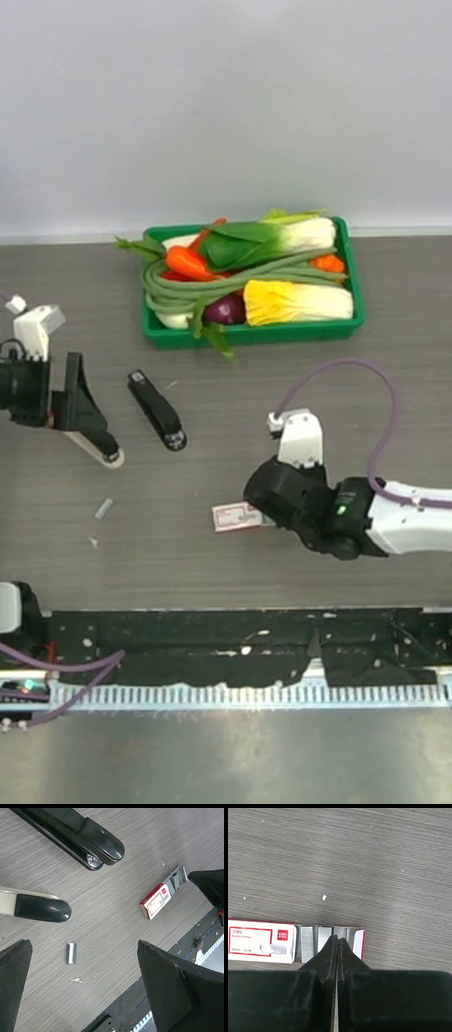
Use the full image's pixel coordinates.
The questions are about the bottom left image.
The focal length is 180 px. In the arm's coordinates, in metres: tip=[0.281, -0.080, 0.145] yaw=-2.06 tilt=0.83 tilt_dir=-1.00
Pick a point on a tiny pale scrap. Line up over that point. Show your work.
Tiny pale scrap: at (76, 980)
Spot straight below the gripper: (40, 919)
Error right in the image ≈ 0.059 m
Error up in the image ≈ -0.111 m
Image right, in the arm's axes = (cos(yaw), sin(yaw)) = (cos(-2.06), sin(-2.06)) = (-0.470, -0.883)
Image up, in the arm's axes = (-sin(yaw), cos(yaw)) = (0.883, -0.470)
Move = error right * image right + error up * image up = 0.059 * (-0.470, -0.883) + (-0.111) * (0.883, -0.470) = (-0.126, 0.000) m
Target = tip + move = (0.281, -0.080) + (-0.126, 0.000) = (0.155, -0.080) m
Length of the move = sqrt((-0.126)^2 + 0.000^2) = 0.126 m
Lined up to begin with (within 0.02 m)? 0.126 >= 0.02, so no
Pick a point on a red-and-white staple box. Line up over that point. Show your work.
Red-and-white staple box: at (162, 898)
Spot straight below the gripper: (40, 919)
Error right in the image ≈ 0.241 m
Error up in the image ≈ 0.026 m
Image right, in the arm's axes = (cos(yaw), sin(yaw)) = (cos(-2.06), sin(-2.06)) = (-0.470, -0.883)
Image up, in the arm's axes = (-sin(yaw), cos(yaw)) = (0.883, -0.470)
Move = error right * image right + error up * image up = 0.241 * (-0.470, -0.883) + 0.026 * (0.883, -0.470) = (-0.090, -0.225) m
Target = tip + move = (0.281, -0.080) + (-0.090, -0.225) = (0.191, -0.305) m
Length of the move = sqrt((-0.090)^2 + (-0.225)^2) = 0.242 m
Lined up to begin with (within 0.02 m)? 0.242 >= 0.02, so no
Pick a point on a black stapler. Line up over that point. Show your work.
Black stapler: at (78, 833)
Spot straight below the gripper: (40, 919)
Error right in the image ≈ 0.032 m
Error up in the image ≈ 0.106 m
Image right, in the arm's axes = (cos(yaw), sin(yaw)) = (cos(-2.06), sin(-2.06)) = (-0.470, -0.883)
Image up, in the arm's axes = (-sin(yaw), cos(yaw)) = (0.883, -0.470)
Move = error right * image right + error up * image up = 0.032 * (-0.470, -0.883) + 0.106 * (0.883, -0.470) = (0.079, -0.078) m
Target = tip + move = (0.281, -0.080) + (0.079, -0.078) = (0.360, -0.158) m
Length of the move = sqrt(0.079^2 + (-0.078)^2) = 0.111 m
Lined up to begin with (within 0.02 m)? 0.111 >= 0.02, so no
